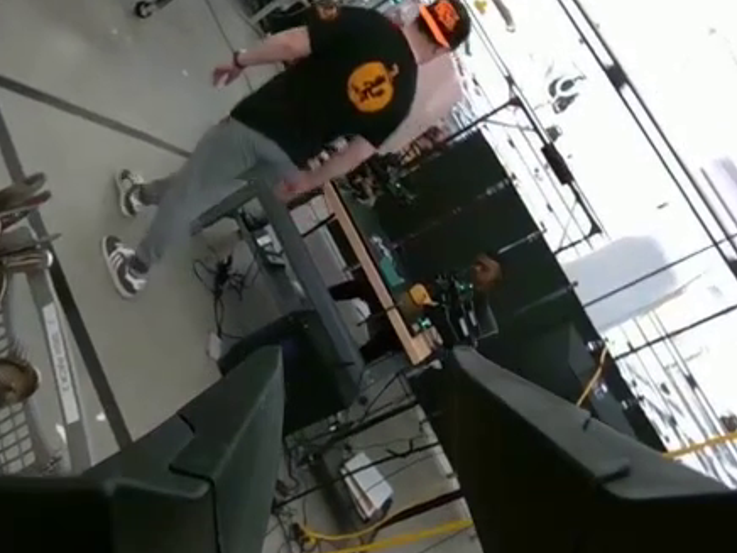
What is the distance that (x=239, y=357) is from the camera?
2502 mm

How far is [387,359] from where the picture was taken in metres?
2.649

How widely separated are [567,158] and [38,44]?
290.8 centimetres

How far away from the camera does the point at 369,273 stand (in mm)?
2607

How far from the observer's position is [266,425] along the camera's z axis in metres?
0.081

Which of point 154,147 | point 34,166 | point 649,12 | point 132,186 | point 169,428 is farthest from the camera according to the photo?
point 649,12

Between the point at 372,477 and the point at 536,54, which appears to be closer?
the point at 372,477

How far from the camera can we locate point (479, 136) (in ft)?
10.909

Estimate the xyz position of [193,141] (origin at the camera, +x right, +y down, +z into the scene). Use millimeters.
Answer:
(-1146, -883, 3453)

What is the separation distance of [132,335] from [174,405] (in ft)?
1.061

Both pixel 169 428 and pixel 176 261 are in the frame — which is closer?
pixel 169 428

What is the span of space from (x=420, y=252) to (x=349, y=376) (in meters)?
1.109

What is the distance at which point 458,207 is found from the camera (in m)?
3.320

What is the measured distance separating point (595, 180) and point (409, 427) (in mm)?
1797

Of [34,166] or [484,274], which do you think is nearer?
[34,166]

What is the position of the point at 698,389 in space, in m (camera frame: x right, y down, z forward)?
(1.835, 0.633, 3.229)

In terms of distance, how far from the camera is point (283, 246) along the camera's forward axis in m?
2.750

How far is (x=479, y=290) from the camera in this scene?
3.099 metres

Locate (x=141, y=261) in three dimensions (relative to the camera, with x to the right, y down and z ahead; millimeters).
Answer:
(-1013, -67, 2335)

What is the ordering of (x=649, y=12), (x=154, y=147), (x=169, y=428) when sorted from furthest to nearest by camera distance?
(x=649, y=12) > (x=154, y=147) > (x=169, y=428)

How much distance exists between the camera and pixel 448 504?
2973 millimetres

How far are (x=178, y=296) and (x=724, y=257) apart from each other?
2.928 m

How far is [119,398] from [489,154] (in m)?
2.432
